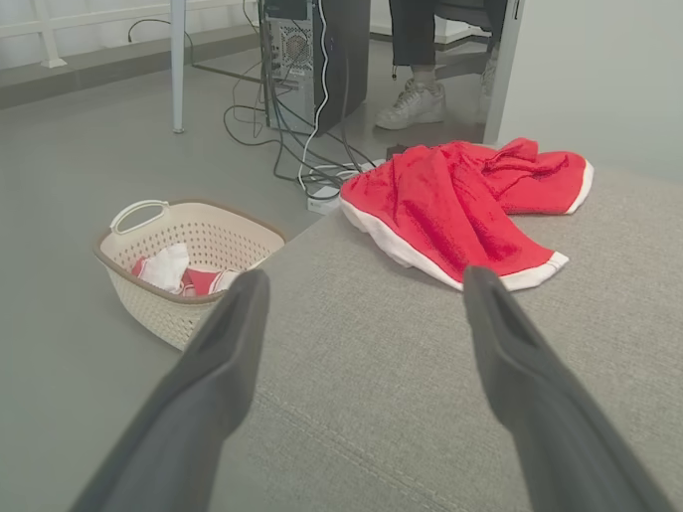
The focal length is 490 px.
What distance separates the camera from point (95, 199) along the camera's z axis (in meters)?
1.344

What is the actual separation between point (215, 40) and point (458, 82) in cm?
139.6

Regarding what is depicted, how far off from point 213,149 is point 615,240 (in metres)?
1.422

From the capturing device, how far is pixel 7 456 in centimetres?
70.2

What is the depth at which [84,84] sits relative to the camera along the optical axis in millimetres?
2163

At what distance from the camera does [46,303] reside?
3.232 ft

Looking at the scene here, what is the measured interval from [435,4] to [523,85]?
883 mm

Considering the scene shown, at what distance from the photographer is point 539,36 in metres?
0.834

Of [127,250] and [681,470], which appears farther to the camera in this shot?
[127,250]

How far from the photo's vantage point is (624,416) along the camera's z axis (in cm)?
26.8

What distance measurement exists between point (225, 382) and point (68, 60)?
2.583 metres

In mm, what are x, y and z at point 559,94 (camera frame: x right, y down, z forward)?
(395, -292, 858)

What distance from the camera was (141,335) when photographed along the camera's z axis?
2.950ft

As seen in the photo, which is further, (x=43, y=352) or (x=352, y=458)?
(x=43, y=352)

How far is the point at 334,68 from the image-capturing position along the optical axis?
64.81 inches

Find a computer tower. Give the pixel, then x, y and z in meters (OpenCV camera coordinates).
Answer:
(315, 42), at (-0.079, -0.648, 1.480)

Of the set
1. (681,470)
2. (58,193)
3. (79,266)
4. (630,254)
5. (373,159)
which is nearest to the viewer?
(681,470)

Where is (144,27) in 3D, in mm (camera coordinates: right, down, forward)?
(-981, -1139, 2461)

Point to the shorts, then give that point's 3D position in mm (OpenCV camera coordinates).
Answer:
(469, 205), at (106, -41, 400)
